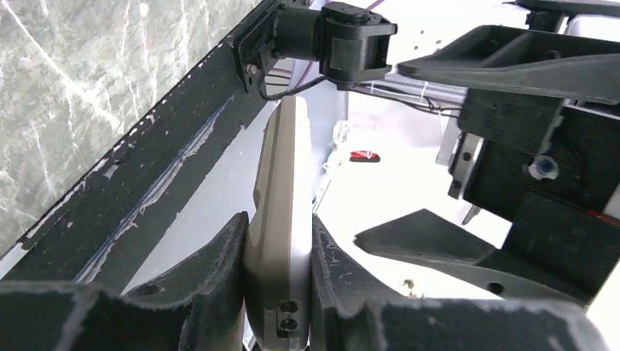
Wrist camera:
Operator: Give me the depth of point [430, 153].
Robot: Looks like 1092 mm.
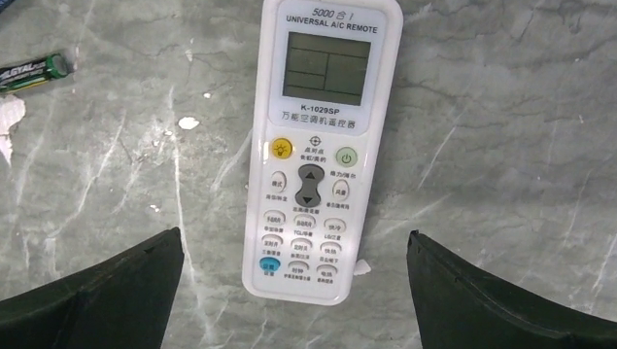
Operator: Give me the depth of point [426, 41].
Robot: Looks like 168 mm.
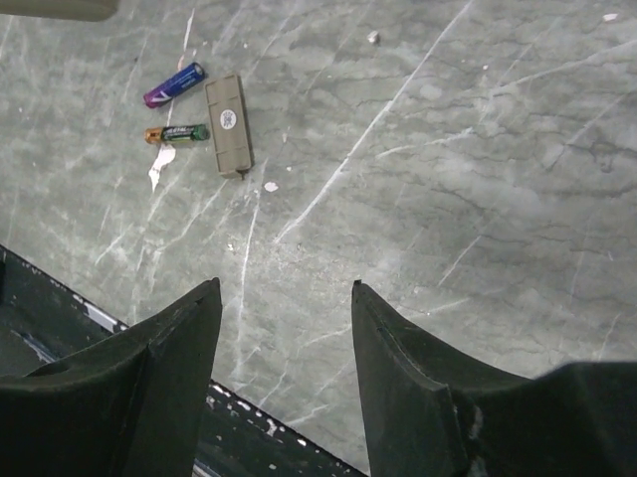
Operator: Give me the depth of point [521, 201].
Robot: Looks like 198 mm.
